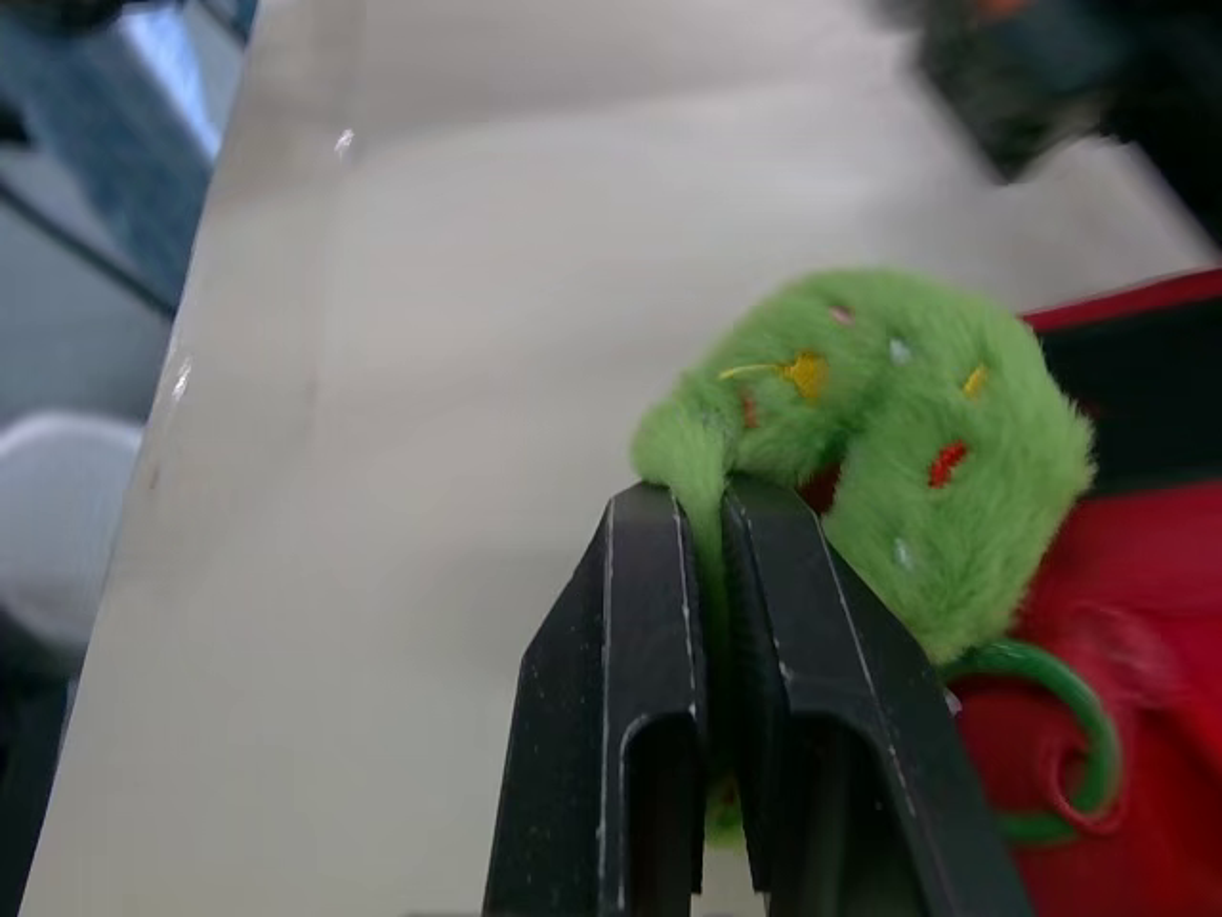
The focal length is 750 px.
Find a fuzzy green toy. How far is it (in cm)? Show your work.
Position in the image: (900, 449)
Endpoints: (633, 442), (1089, 485)
Size in pixels = √((1089 - 633)² + (485 - 442)²) = 458 px
True size ≈ 5.1 cm
Depth = focal length × true size / size in pixels = 750 × 5.1 / 458 = 8.4 cm
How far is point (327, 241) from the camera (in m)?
0.159
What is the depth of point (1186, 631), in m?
0.081
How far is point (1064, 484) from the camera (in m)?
0.079
